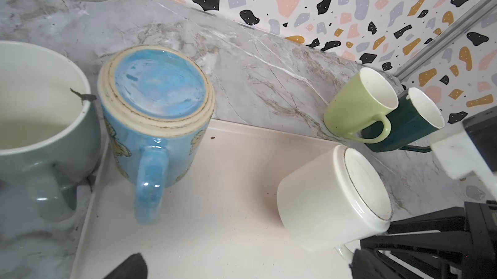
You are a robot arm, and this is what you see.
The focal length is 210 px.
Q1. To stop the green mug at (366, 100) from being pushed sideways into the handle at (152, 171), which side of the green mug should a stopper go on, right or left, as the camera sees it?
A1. left

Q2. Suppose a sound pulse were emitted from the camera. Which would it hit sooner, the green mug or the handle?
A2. the handle

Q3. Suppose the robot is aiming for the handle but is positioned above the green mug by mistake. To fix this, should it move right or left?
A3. left

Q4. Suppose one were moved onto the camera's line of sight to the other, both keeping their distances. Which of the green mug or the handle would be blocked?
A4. the green mug

